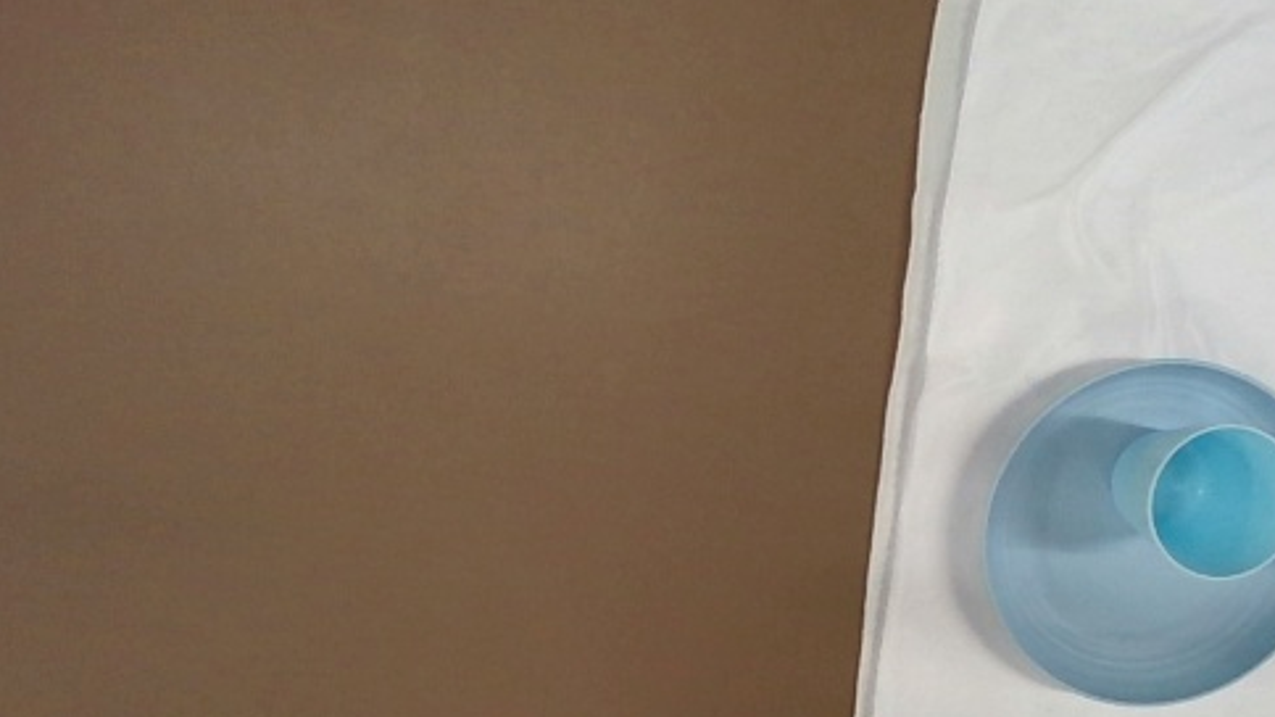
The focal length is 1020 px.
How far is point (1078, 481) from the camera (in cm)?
57.3
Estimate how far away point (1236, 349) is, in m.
0.566
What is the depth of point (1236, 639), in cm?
58.7
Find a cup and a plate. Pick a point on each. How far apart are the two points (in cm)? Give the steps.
Cup: at (1223, 502), depth ≈ 53.7 cm
Plate: at (1073, 581), depth ≈ 58.4 cm
Offset in the image plane ≈ 7.9 cm
Depth offset = 58.4 − 53.7 = 4.7 cm
Total distance = √(offset in the image plane² + depth offset²) = √(7.9² + 4.7²) = 9.2 cm
